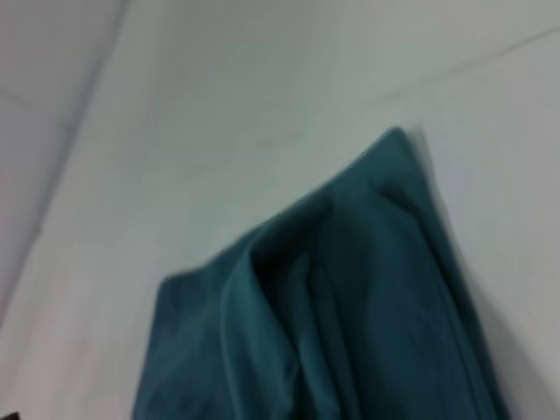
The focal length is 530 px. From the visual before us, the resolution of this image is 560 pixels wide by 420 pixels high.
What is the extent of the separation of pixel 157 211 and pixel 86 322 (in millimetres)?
157

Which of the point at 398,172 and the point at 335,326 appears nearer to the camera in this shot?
the point at 335,326

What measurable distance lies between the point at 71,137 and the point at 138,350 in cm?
61.7

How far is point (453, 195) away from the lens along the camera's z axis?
1.139 feet

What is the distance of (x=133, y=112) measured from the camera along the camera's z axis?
0.849m

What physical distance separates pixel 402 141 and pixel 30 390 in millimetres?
558

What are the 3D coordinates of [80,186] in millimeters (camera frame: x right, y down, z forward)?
(-332, -41, 867)

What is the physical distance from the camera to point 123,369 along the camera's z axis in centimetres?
53.3

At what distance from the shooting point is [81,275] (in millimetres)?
707

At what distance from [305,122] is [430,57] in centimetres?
13.0

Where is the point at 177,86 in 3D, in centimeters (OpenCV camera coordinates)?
(-15.6, -18.2, 76.7)

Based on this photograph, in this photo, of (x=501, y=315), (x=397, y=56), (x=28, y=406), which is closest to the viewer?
(x=501, y=315)

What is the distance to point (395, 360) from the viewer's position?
299 millimetres

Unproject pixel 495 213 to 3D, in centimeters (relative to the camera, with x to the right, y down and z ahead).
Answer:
(12.6, 0.1, 32.1)

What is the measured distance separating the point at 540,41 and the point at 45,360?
2.101ft

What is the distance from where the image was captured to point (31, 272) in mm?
849

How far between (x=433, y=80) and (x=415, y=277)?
168mm

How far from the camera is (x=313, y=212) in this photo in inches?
15.17

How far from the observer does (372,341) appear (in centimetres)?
31.4

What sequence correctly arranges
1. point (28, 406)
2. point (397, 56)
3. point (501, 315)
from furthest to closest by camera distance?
point (28, 406)
point (397, 56)
point (501, 315)

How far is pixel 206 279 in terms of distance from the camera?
481 mm

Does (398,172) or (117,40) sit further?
(117,40)

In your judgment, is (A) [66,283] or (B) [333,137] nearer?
(B) [333,137]
